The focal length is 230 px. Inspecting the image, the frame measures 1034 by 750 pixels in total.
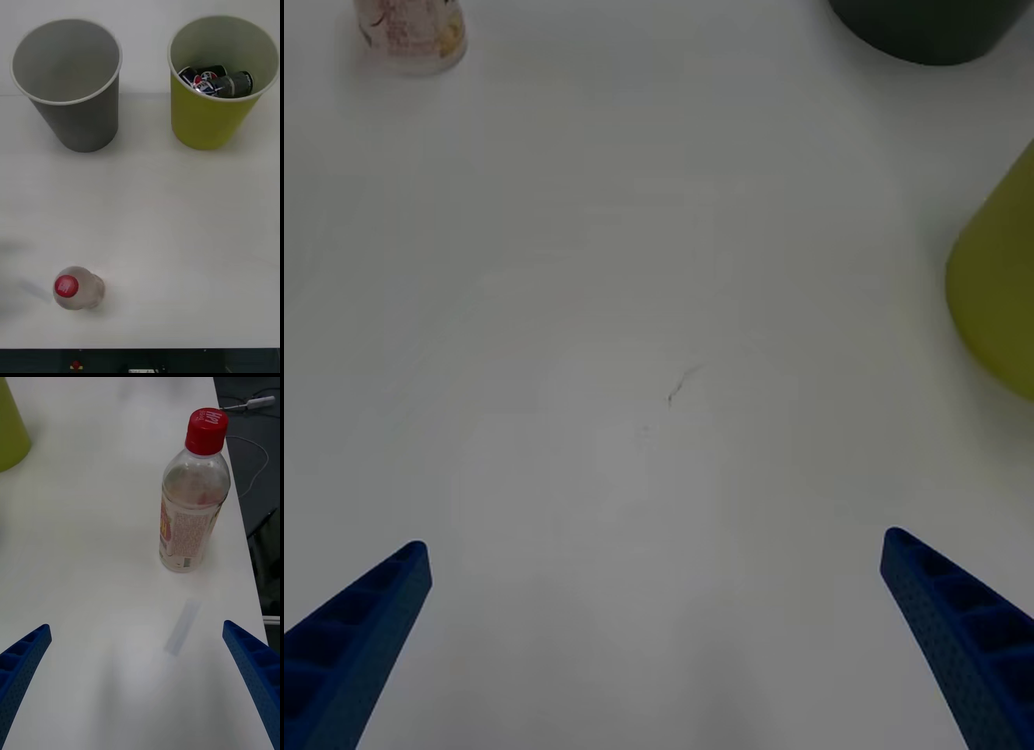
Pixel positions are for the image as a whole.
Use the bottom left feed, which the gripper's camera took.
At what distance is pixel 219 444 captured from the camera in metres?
0.184

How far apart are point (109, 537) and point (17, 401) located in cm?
51.9

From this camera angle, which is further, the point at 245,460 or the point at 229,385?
the point at 229,385

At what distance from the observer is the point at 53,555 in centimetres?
37.0

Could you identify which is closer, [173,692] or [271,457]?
[173,692]

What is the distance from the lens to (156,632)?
1.004ft

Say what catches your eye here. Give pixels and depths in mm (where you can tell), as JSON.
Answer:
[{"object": "plastic bottle", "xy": [193, 502], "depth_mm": 218}, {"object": "cable", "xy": [257, 444]}, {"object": "green bin", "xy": [10, 430], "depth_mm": 437}]

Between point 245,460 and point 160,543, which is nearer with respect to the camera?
point 160,543

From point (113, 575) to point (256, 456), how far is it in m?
1.812

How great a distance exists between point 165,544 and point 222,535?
12.1 cm

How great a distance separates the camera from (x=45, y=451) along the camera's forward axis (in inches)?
19.49

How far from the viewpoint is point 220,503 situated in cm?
22.4

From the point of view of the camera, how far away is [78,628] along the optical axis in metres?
0.313

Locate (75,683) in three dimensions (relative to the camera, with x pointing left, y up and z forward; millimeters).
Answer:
(79, -147, 282)

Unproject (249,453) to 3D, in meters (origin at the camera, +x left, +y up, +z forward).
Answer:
(-0.829, 0.837, 1.702)

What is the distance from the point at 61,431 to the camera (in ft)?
1.719

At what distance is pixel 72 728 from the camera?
0.857 ft

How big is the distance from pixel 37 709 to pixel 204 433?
1.108 ft
